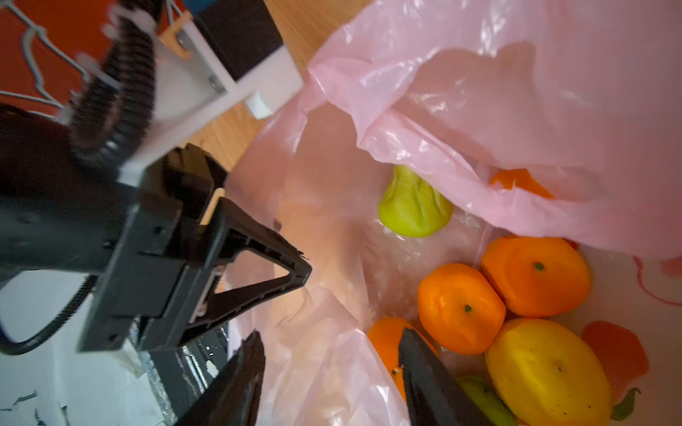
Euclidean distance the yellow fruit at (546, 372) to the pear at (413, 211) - 5.4 inches
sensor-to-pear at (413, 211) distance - 8.7 inches
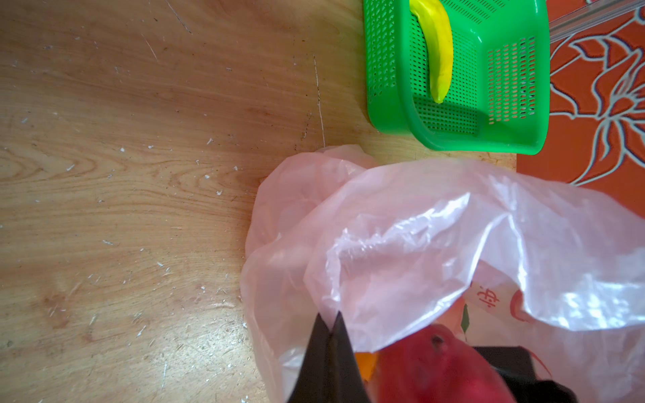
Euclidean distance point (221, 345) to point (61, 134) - 8.3 inches
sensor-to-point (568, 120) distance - 21.1 inches
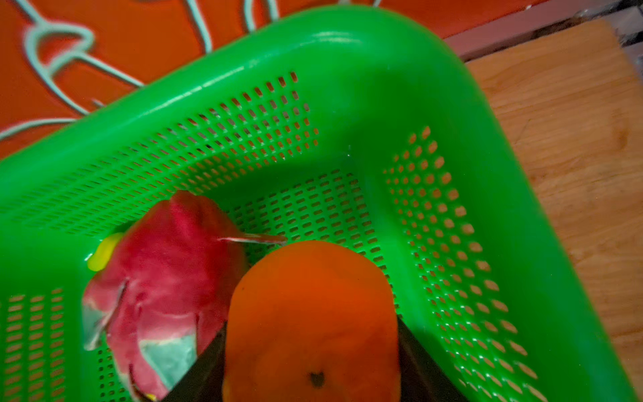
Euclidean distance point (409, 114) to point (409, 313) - 5.1 inches
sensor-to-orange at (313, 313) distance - 3.0 inches
